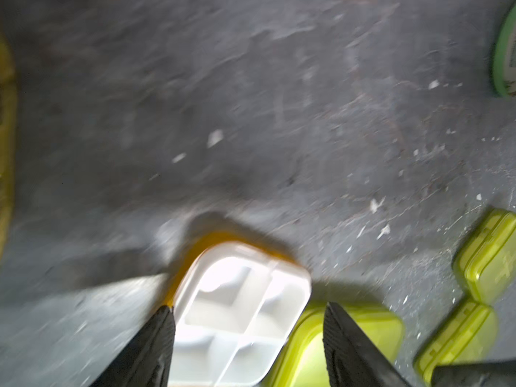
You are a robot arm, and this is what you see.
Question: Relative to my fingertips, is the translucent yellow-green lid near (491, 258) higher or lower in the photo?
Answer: In the photo, the translucent yellow-green lid near (491, 258) appears higher than the fingertips.

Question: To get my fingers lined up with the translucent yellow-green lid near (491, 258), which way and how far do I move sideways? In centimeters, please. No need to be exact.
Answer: 20 cm to the right or so.

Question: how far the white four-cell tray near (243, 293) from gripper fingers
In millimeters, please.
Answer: Looks like 17 mm.

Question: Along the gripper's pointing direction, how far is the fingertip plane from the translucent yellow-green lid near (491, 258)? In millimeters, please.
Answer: 89 mm ahead.

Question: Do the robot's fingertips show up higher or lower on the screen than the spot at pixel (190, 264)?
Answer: The robot's fingertips are lower in the image.

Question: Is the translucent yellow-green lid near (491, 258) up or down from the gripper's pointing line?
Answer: The gripper should go down.

